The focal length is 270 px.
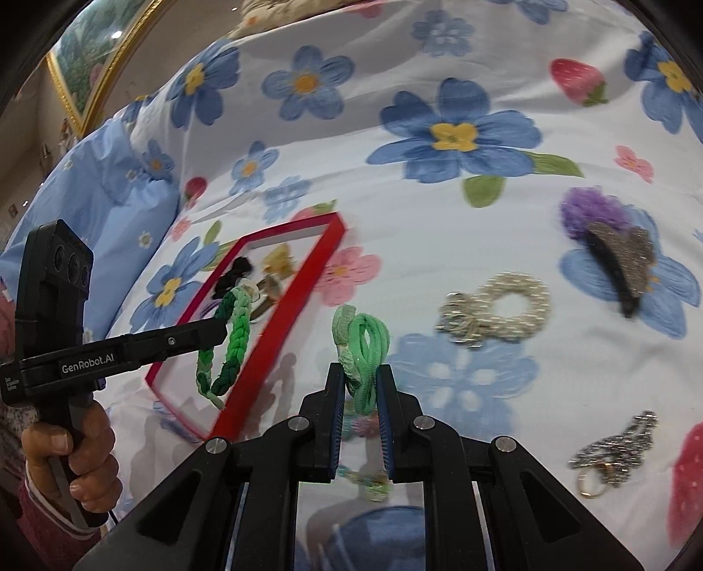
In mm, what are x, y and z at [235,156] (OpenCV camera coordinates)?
(-290, -346, 530)

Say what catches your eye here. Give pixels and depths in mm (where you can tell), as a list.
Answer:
- light green hair tie [365,355]
- floral bedsheet [396,219]: 296 mm

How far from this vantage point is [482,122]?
1.097 ft

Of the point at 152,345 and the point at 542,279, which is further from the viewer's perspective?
the point at 542,279

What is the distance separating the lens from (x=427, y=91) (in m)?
0.35

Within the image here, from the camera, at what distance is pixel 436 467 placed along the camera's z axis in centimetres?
5.8

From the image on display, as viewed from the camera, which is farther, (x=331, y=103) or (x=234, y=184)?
(x=234, y=184)

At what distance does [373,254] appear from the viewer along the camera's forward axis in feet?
0.92

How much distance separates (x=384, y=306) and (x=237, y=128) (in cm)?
53.9

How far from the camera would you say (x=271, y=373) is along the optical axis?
0.23m

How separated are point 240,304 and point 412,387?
134 mm

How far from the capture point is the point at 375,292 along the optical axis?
0.811 ft

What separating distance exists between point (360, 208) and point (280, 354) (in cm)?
20.8

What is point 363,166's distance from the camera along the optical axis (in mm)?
396

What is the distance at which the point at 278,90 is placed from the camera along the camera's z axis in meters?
0.39

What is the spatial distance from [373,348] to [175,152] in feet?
2.61

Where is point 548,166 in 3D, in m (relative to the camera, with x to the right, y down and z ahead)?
(0.255, -0.179, 0.258)

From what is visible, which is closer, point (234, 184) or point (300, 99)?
point (300, 99)
